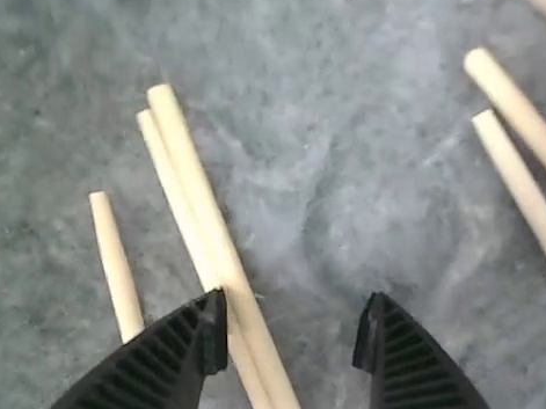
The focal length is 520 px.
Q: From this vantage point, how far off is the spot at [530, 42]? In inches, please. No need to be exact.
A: 5 inches
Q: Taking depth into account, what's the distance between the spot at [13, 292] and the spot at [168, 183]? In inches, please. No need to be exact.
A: 2 inches
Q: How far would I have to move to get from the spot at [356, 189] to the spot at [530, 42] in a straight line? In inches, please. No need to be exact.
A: 2 inches
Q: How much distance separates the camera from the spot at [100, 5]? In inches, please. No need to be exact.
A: 5 inches
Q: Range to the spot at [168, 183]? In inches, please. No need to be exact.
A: 5 inches
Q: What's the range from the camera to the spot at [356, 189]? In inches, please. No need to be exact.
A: 5 inches
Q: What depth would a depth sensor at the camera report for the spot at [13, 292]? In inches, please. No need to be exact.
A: 5 inches
